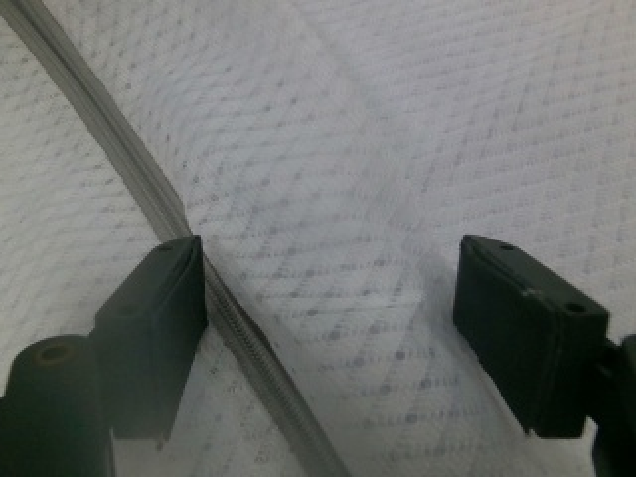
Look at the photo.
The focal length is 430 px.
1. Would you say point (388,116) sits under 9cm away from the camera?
No.
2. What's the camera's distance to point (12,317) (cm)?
11.7cm.
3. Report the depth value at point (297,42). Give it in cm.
14.9cm.
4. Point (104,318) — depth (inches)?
2.6in.
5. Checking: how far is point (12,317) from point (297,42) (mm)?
124mm.
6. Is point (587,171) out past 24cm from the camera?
No.
